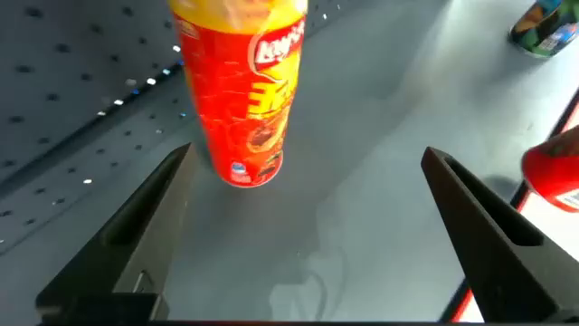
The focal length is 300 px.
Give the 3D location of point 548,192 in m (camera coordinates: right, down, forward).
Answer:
(0.245, 0.021, 0.282)

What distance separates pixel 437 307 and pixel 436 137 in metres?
0.178

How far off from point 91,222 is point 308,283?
0.659ft

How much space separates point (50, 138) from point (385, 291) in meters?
0.299

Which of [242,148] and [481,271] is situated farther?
[242,148]

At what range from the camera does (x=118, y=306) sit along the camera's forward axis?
0.207 feet

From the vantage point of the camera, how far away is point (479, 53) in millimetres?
406

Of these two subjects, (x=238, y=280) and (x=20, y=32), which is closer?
(x=20, y=32)

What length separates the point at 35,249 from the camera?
0.258 meters

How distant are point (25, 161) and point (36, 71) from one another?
75 mm

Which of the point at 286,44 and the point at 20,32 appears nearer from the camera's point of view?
the point at 286,44

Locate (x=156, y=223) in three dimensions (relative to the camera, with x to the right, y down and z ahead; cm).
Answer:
(-3.9, 1.6, 8.9)

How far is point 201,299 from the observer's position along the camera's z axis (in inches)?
9.71

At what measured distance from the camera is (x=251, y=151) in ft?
0.744

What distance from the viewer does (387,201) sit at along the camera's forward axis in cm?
29.5

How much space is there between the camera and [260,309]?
0.245 m

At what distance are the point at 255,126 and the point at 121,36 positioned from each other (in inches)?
5.14

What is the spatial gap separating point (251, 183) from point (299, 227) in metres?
0.061

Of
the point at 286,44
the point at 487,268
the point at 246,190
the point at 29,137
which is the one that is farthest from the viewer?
the point at 246,190

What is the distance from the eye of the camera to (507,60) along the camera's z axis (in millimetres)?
403

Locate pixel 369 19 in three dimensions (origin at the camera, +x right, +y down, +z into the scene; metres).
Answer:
(0.116, -0.216, 0.429)

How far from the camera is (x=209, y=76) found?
165 mm

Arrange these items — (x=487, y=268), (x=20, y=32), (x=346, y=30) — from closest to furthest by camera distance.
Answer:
1. (x=487, y=268)
2. (x=20, y=32)
3. (x=346, y=30)
